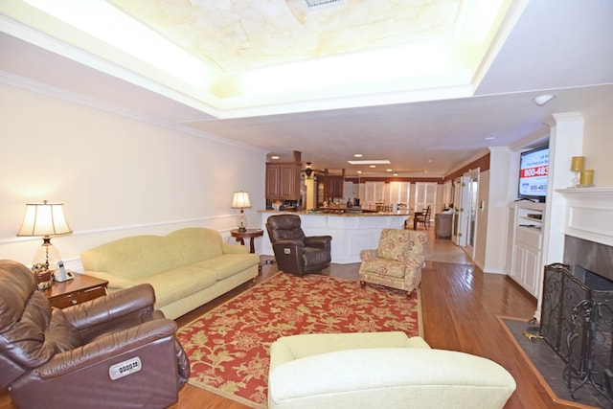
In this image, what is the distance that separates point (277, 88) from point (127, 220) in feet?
8.13

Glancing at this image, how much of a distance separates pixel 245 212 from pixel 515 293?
16.0 ft

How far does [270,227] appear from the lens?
4.89 metres

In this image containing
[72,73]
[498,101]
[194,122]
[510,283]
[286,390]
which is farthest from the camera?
[510,283]

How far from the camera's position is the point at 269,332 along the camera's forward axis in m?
2.82

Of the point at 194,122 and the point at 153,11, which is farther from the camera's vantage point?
the point at 194,122

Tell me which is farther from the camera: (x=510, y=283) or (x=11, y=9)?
(x=510, y=283)

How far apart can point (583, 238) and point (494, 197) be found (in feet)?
8.30

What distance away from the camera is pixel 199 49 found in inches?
117

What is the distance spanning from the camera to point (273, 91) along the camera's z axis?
336 centimetres

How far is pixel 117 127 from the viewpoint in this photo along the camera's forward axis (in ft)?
10.8

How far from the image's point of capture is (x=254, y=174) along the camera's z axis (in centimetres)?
612

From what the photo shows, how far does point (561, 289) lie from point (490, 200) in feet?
9.84

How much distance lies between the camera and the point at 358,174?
13125 millimetres

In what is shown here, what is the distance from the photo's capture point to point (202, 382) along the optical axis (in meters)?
2.12

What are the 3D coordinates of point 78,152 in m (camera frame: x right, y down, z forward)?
(-2.41, -0.55, 2.94)

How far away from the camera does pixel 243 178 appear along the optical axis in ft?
18.9

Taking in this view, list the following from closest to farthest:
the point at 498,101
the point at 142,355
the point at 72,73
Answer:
the point at 142,355 → the point at 72,73 → the point at 498,101

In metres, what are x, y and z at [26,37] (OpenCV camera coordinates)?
(-1.83, -1.09, 1.82)

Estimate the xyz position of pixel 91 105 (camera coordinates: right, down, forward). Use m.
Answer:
(-2.31, -1.06, 3.00)

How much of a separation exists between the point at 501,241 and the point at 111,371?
5.95 metres

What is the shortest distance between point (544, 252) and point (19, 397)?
187 inches

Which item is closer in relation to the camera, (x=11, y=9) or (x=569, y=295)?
(x=11, y=9)
